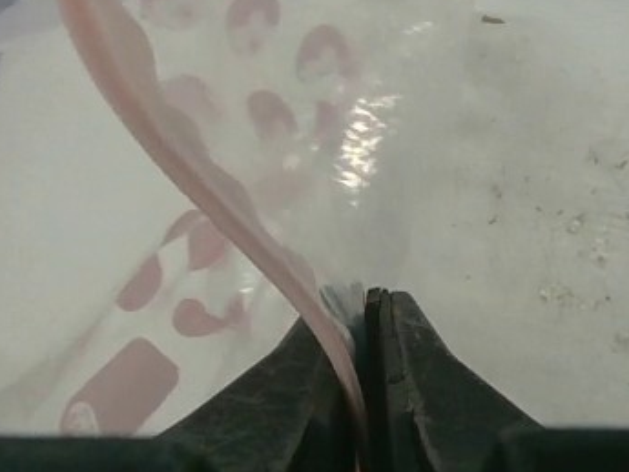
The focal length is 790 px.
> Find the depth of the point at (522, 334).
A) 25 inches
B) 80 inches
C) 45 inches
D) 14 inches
D) 14 inches
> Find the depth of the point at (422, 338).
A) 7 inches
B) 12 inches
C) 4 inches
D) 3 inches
C) 4 inches
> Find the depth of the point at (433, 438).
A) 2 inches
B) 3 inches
B) 3 inches
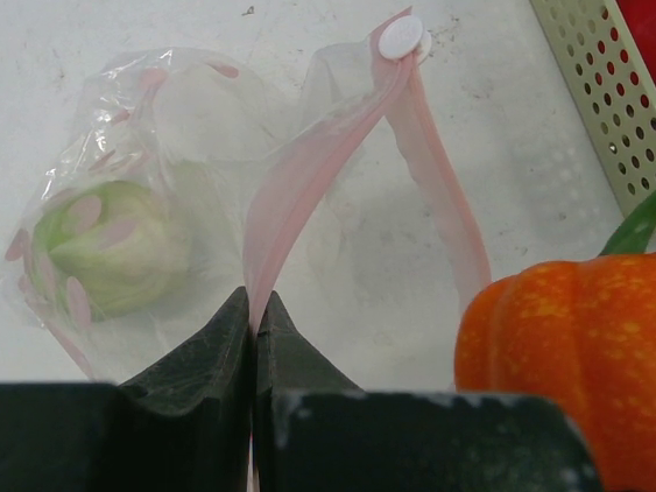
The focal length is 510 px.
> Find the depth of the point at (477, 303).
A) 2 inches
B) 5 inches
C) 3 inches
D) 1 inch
B) 5 inches
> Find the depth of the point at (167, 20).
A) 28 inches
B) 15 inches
B) 15 inches
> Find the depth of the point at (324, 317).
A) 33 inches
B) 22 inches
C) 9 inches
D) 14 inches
D) 14 inches
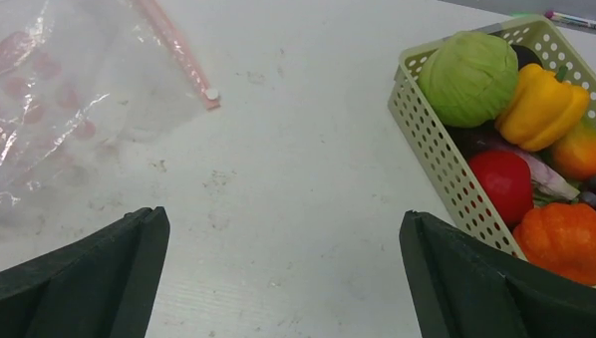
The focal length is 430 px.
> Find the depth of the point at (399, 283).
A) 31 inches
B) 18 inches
B) 18 inches
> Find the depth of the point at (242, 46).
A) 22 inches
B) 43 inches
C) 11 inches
A) 22 inches
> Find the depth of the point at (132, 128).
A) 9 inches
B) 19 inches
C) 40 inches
B) 19 inches
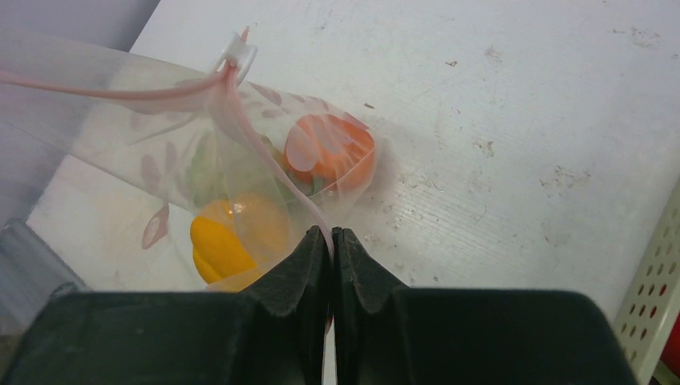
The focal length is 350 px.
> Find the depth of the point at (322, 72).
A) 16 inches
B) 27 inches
A) 16 inches
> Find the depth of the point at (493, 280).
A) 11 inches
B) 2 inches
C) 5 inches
A) 11 inches
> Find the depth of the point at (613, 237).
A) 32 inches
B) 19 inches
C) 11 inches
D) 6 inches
C) 11 inches
